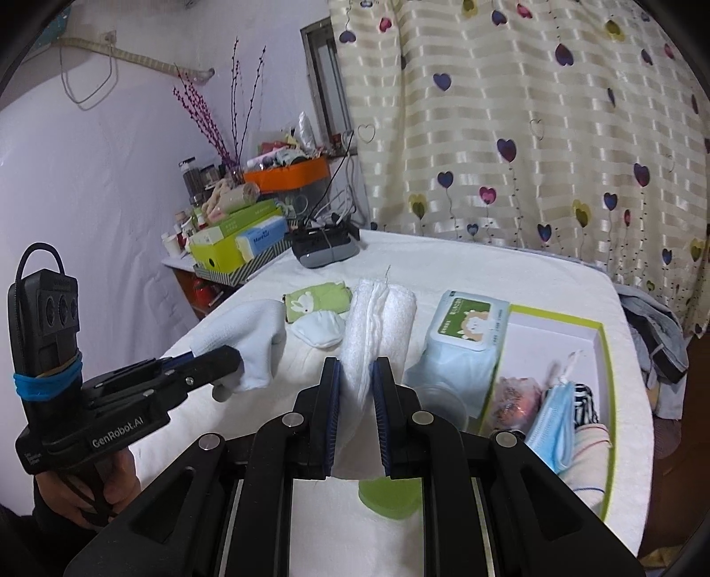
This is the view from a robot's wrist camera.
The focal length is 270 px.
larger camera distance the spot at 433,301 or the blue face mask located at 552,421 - The spot at 433,301.
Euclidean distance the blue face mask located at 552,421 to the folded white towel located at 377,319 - 186 mm.
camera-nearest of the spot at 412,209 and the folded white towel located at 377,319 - The folded white towel located at 377,319.
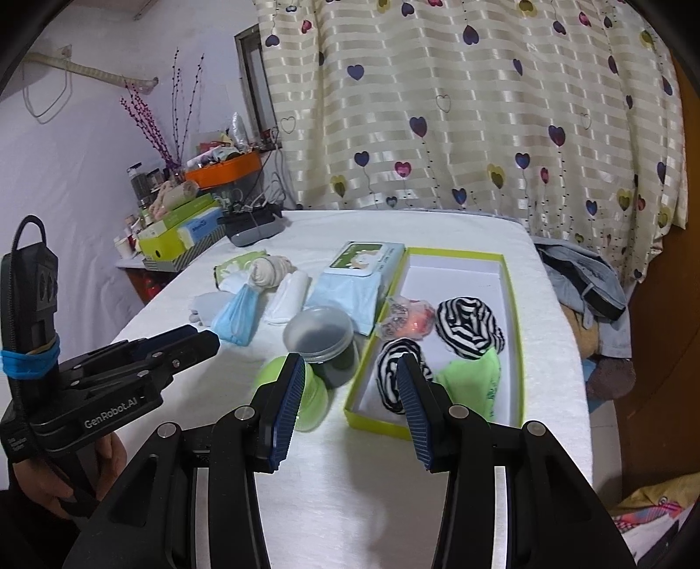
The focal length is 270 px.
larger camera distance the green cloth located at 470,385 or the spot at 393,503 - The green cloth located at 470,385.
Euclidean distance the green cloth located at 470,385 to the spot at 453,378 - 20 mm.
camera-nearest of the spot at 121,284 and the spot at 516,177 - The spot at 516,177.
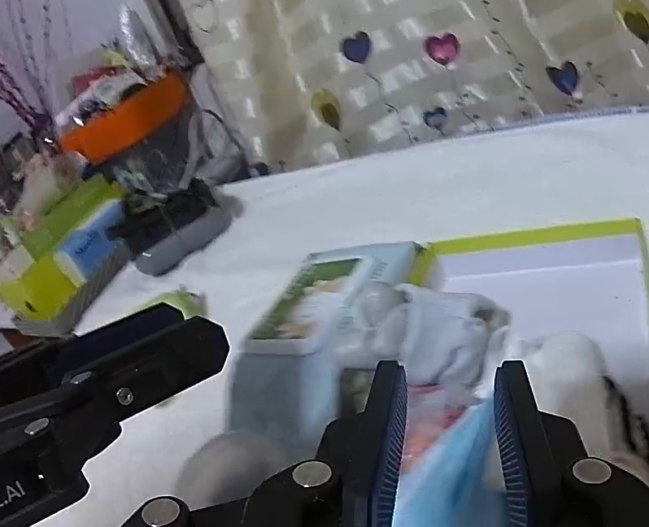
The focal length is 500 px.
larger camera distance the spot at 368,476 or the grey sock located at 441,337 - The grey sock located at 441,337.
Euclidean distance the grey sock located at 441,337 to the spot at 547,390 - 65 mm.
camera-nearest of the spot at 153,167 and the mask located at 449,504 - The mask located at 449,504.
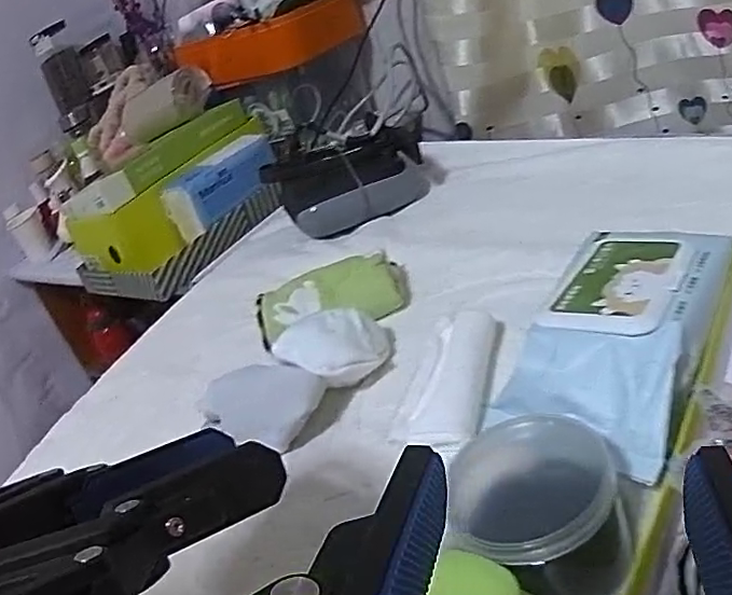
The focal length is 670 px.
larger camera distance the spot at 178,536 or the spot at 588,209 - The spot at 588,209.
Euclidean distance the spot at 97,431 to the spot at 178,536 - 412 mm.
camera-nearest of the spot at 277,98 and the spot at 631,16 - The spot at 631,16.
